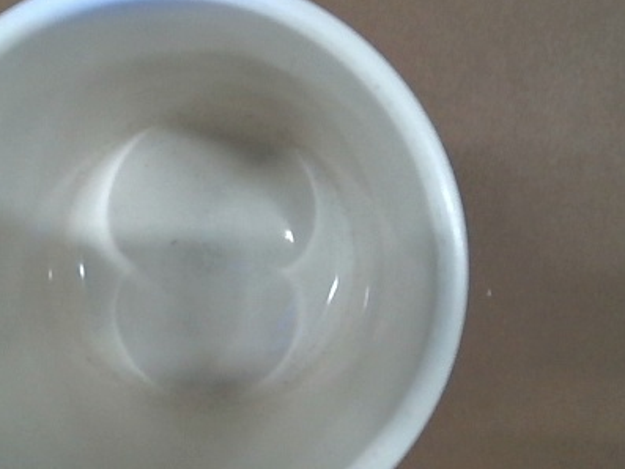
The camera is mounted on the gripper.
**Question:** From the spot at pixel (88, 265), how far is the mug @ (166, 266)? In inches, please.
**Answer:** Roughly 0.9 inches.

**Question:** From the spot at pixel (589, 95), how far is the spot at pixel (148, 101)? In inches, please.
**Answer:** Roughly 5.3 inches.

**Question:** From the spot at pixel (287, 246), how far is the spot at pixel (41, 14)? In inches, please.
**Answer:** Roughly 4.0 inches.

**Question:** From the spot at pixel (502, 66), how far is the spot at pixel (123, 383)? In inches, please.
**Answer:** Roughly 5.8 inches.

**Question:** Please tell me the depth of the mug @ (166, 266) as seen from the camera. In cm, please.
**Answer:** Roughly 17.5 centimeters.

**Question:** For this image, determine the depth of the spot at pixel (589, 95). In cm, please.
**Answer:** Roughly 19.5 centimeters.

